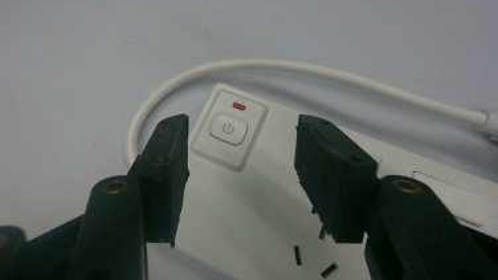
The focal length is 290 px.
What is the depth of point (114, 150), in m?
0.178
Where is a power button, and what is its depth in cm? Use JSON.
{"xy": [228, 130], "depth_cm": 14.6}
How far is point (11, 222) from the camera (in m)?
0.168
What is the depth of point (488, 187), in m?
0.125
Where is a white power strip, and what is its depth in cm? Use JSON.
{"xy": [250, 227], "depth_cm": 12.9}
